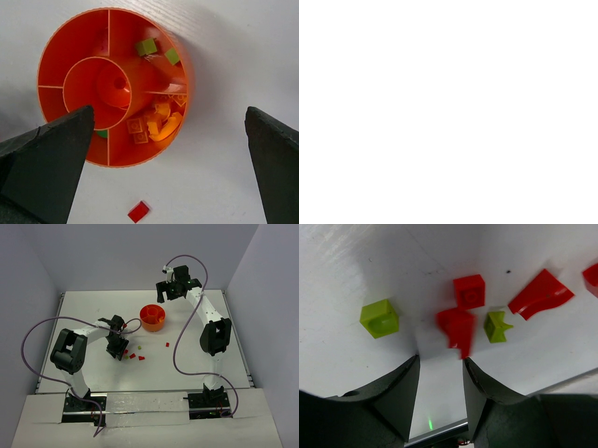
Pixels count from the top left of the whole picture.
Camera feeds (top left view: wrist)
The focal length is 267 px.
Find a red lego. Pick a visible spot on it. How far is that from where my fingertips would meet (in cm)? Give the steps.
Where the fingertips would meet: at (168, 112), depth ≈ 14.9 cm
Red lego: at (139, 212), depth ≈ 34.6 cm
Forward = object depth − fingertip depth = 34.6 − 14.9 = 19.7 cm
Right of the fingertips ≈ -4.6 cm
Down from the fingertips ≈ 15.6 cm
Total distance = √(forward² + right² + down²) = √(19.7² + (-4.6)² + 15.6²) = 25.5 cm
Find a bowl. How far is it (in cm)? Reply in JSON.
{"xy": [65, 41], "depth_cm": 26.4}
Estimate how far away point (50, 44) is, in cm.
25.2
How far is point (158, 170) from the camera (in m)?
0.344
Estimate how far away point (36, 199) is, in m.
0.091
